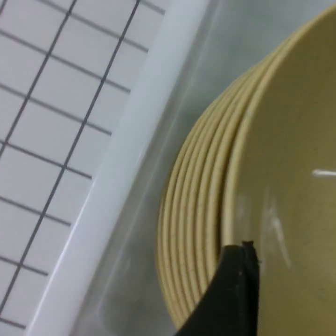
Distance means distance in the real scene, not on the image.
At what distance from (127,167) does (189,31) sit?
0.08 m

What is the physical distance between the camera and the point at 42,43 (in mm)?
322

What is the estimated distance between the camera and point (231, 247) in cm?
10.6

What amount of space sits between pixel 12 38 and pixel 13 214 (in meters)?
0.13

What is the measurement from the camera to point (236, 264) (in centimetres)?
9.7

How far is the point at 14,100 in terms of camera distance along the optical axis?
31.5cm

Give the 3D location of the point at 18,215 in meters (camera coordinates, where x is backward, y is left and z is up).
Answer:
(-0.310, 0.104, -0.034)

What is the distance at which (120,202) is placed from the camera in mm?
223

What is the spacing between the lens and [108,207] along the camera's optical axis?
220 mm

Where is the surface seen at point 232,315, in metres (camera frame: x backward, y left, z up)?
(-0.079, -0.012, -0.028)

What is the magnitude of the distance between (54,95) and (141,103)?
118 millimetres

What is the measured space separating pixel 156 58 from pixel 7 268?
18.1cm

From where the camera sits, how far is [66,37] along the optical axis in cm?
32.3

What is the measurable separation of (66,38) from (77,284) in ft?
0.62

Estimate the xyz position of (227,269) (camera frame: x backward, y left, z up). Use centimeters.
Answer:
(-9.5, -1.4, -2.3)

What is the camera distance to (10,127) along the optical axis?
0.31m

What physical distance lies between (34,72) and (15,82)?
0.01 metres

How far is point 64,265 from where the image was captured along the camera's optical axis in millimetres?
213
